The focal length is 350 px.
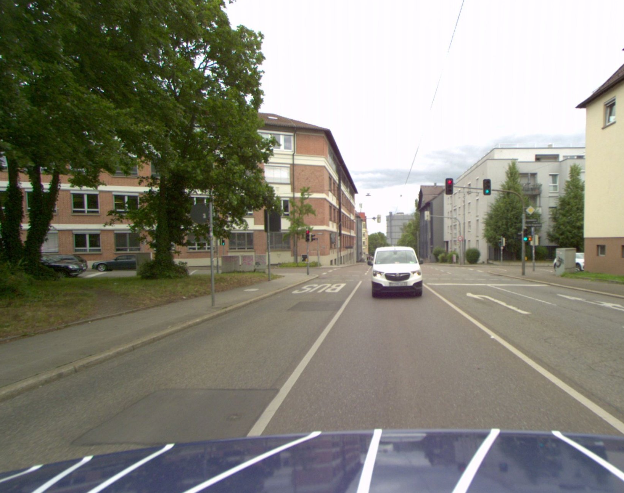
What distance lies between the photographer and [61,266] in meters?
26.1

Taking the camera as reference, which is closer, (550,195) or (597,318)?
(597,318)

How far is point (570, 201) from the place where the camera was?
33.9 m

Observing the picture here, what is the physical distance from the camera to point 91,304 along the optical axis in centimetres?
1089

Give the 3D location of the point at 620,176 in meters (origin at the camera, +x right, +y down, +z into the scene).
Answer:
(17.31, -3.96, 16.60)

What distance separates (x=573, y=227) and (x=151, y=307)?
39.7 m

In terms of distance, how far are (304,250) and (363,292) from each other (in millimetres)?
26353

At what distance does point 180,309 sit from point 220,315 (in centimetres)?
186

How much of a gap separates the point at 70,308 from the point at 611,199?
980 inches

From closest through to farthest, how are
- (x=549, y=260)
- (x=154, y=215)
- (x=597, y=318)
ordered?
(x=597, y=318)
(x=154, y=215)
(x=549, y=260)

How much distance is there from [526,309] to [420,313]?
3360 mm

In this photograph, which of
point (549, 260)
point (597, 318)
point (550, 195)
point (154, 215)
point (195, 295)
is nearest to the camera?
point (597, 318)

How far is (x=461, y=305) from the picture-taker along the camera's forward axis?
10187mm

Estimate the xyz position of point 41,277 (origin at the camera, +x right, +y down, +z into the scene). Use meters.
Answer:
(-11.08, 1.36, 17.21)

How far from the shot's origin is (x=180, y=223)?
61.4ft

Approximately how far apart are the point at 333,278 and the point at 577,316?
15856 mm

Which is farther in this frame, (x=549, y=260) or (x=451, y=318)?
(x=549, y=260)

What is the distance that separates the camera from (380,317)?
28.9 feet

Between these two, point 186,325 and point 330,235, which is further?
point 330,235

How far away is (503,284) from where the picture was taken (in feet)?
54.5

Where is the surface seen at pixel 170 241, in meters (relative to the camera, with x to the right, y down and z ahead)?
(-6.31, -0.20, 17.87)

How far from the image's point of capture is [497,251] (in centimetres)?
3713

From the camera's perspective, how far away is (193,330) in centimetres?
843
